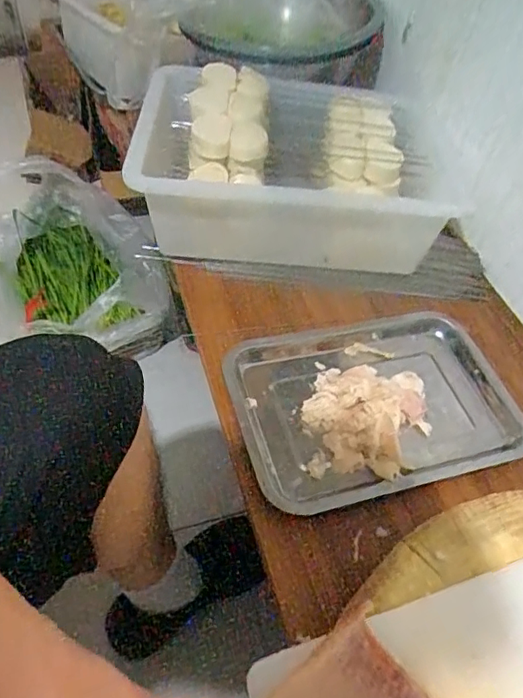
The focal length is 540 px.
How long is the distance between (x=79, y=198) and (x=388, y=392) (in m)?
0.73

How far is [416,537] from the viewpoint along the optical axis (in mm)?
438

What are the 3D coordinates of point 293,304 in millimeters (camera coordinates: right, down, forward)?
(45, -62, 756)

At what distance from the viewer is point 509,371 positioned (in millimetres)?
667

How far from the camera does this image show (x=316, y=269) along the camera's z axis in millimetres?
716

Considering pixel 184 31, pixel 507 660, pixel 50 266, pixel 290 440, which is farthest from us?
pixel 50 266

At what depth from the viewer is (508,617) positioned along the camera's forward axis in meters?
0.40

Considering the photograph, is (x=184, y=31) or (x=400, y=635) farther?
(x=184, y=31)

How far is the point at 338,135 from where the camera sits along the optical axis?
683mm

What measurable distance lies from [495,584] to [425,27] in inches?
29.90

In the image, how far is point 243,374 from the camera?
1.955 feet

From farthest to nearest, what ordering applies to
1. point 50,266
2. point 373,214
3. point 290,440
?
point 50,266, point 373,214, point 290,440

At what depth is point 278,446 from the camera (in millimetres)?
555

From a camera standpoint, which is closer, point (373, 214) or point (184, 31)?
point (373, 214)

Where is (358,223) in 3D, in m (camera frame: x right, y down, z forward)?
(0.118, -0.152, 0.651)

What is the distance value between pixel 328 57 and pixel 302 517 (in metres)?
0.66

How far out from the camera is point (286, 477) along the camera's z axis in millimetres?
532

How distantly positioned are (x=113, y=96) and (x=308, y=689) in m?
0.83

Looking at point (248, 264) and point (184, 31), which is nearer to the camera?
point (248, 264)

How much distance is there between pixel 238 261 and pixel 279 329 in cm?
12.6

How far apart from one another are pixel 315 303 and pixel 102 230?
477 millimetres

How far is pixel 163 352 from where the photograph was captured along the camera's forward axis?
96.4 centimetres

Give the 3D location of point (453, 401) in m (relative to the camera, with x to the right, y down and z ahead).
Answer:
(0.217, 0.060, 0.608)
